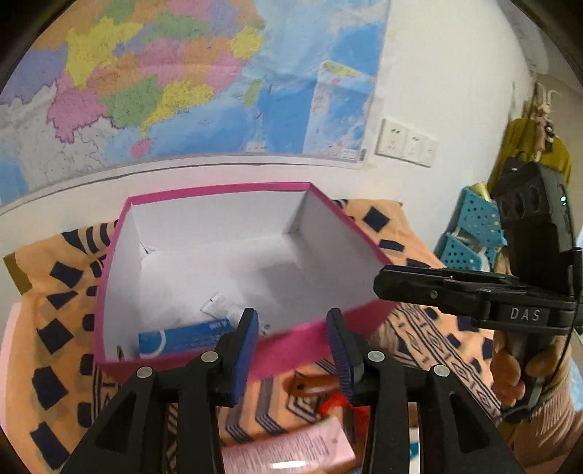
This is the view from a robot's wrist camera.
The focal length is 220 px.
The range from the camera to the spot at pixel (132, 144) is 9.4 inches.
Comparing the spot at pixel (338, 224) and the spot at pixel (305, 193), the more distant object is the spot at pixel (305, 193).
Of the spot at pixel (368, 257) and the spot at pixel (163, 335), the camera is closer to the spot at pixel (163, 335).
